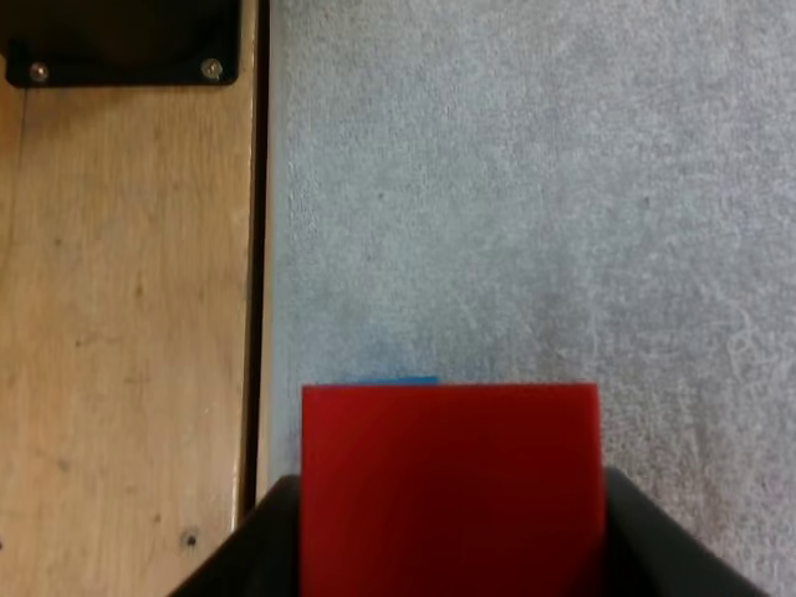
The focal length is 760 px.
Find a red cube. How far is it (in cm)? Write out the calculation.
Pixel: (450, 479)
Edges: (301, 490), (603, 490)
Size in the image = 603 − 301 = 302 px
True size ≈ 3.7 cm
Depth = focal length × true size ÷ size in the image = 760 × 3.7 ÷ 302 = 9.3 cm
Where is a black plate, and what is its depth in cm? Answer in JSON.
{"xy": [122, 44], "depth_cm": 28.7}
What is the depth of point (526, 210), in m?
0.292
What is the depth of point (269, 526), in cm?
9.1
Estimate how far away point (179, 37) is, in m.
0.289
